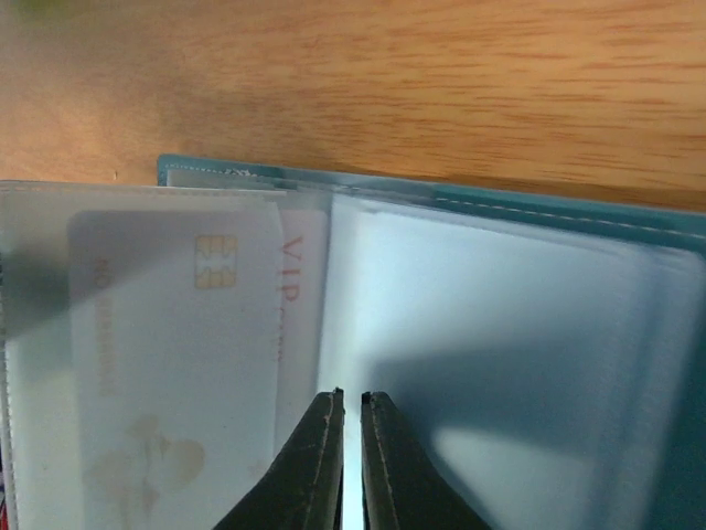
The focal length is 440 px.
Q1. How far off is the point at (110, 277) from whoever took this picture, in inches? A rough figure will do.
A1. approximately 3 inches

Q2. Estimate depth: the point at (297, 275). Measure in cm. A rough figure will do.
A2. approximately 10 centimeters

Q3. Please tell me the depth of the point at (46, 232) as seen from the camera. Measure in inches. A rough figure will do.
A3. approximately 3 inches

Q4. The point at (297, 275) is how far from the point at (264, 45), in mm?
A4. approximately 68 millimeters

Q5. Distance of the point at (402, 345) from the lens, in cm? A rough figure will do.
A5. approximately 9 centimeters

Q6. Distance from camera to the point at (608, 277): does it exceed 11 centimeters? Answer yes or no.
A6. no

